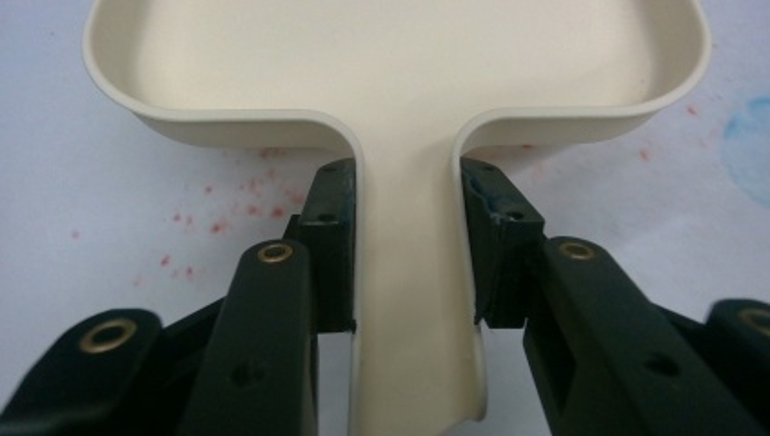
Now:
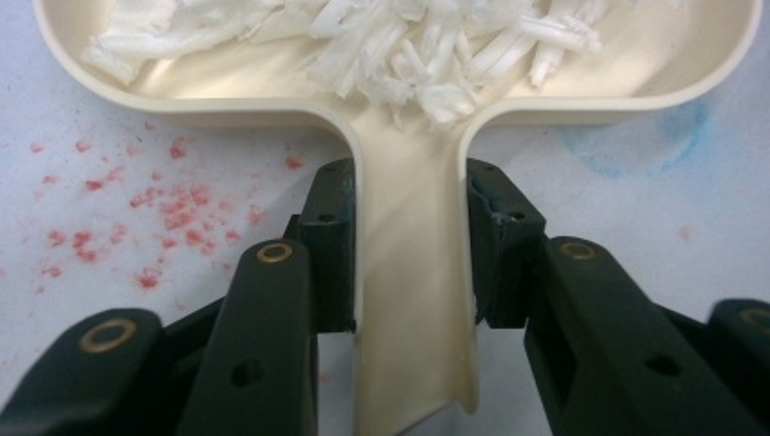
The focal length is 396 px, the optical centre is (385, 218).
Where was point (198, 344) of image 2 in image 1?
on the gripper
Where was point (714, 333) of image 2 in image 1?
on the gripper
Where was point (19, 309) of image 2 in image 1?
hidden
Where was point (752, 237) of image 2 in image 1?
out of view
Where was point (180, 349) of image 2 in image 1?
on the gripper
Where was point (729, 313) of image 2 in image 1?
on the gripper
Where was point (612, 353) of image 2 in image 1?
on the gripper
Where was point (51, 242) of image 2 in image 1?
hidden
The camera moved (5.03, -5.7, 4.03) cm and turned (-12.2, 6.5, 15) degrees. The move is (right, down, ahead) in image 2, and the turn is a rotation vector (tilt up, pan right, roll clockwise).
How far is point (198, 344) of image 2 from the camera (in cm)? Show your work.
In image 1: it moves with the camera, so can't triangulate
Estimated depth ≈ 6.2 cm
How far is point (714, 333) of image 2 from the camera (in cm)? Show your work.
In image 1: it moves with the camera, so can't triangulate
Estimated depth ≈ 5.7 cm
